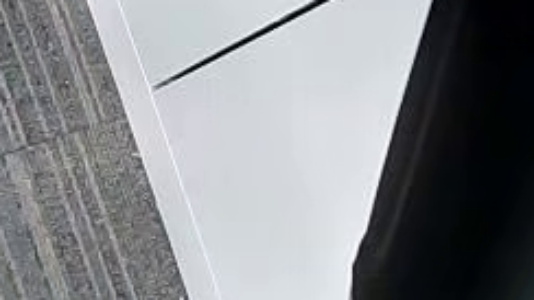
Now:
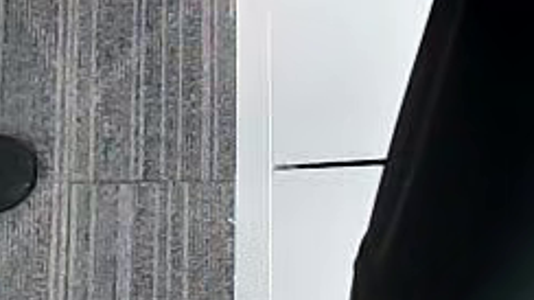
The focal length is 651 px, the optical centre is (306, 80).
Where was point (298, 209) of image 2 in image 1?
[185, 119]
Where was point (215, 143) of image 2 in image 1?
[92, 84]
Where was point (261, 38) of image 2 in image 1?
out of view
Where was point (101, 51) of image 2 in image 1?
out of view
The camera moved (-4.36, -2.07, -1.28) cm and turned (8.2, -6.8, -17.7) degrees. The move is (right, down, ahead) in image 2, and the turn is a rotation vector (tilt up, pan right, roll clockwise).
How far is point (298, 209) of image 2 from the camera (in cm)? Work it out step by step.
Match in image 1: (185, 119)
Lens distortion: small
With the camera's turn undone = (185, 119) rotated by (-8.2, 6.8, 17.7) degrees = (241, 184)
Disparity in x = 241 - 298 = -57 px
Pixels from centre = 241 - 306 = -65 px
Depth = (focal length · move right - pixels from centre · move ahead) / disparity = (651 · (-4.36) - (-65) · (-1.28)) / (-57) = (-2838.36 - 83.2) / (-57) = -2921.56 / (-57) = 51.3 cm
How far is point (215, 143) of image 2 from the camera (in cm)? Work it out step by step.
Match in image 1: (92, 84)
Lens distortion: small
With the camera's turn undone = (92, 84) rotated by (-8.2, 6.8, 17.7) degrees = (168, 123)
Disparity in x = 168 - 215 = -47 px
Pixels from centre = 168 - 306 = -138 px
Depth = (focal length · move right - pixels from centre · move ahead) / disparity = (651 · (-4.36) - (-138) · (-1.28)) / (-47) = (-2838.36 - 176.64) / (-47) = -3015 / (-47) = 64.1 cm
